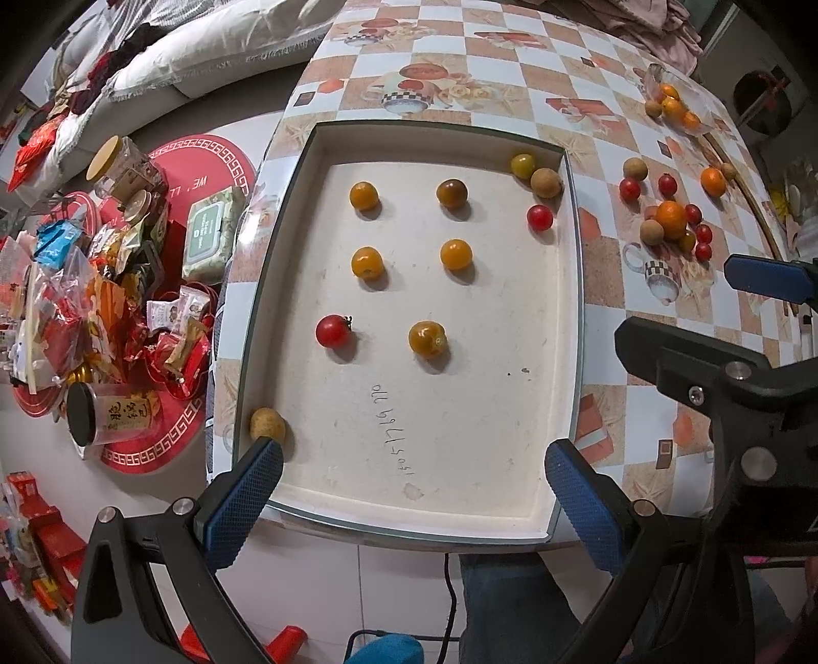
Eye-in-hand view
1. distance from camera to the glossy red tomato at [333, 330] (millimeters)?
192 millimeters.
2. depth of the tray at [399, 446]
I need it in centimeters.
20 centimeters.
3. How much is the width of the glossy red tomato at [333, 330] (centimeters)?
2 centimeters.
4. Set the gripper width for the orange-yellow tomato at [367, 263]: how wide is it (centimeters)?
2 centimeters.
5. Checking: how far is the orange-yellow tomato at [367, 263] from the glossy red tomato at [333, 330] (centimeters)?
5 centimeters.
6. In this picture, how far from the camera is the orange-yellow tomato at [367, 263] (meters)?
0.20 meters.
